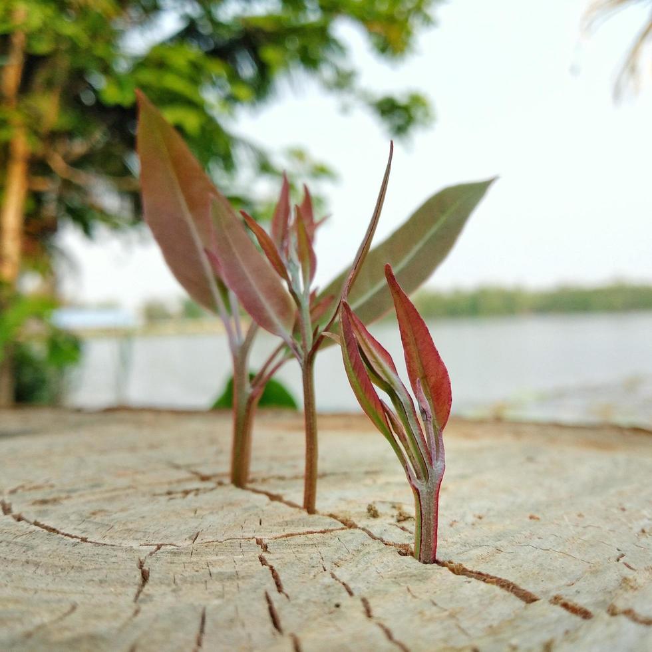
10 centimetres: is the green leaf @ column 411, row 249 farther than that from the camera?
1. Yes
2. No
1
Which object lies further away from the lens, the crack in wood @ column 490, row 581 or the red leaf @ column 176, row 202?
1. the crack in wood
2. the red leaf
2
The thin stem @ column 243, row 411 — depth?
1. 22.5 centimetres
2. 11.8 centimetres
1
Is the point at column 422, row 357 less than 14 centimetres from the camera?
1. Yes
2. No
2
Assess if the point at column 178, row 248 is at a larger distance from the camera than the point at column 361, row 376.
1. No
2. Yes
2
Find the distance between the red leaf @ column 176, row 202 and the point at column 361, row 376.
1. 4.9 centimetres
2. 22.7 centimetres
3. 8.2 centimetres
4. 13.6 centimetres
3
